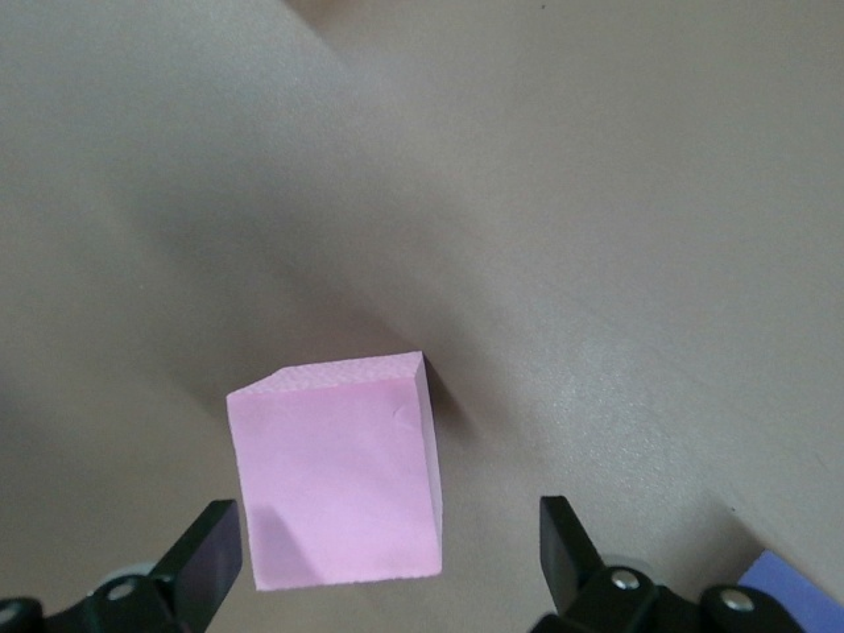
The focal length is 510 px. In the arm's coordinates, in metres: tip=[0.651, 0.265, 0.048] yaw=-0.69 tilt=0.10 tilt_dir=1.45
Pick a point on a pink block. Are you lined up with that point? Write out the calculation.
Pink block: pixel (335, 447)
Spot straight below the gripper: (391, 504)
Offset right in the image ≈ -0.016 m
Offset up in the image ≈ 0.021 m
Image right, in the arm's axes = (cos(yaw), sin(yaw)) = (cos(-0.69), sin(-0.69)) = (0.771, -0.637)
Image up, in the arm's axes = (-sin(yaw), cos(yaw)) = (0.637, 0.771)
Move = offset right × image right + offset up × image up = -0.016 × (0.771, -0.637) + 0.021 × (0.637, 0.771) = (0.001, 0.026) m
Goal = tip + move = (0.651, 0.265) + (0.001, 0.026) = (0.652, 0.291) m
Distance to move = √(0.001² + 0.026²) = 0.026 m
Lined up (within 0.02 m)? 0.026 ≥ 0.02, so no
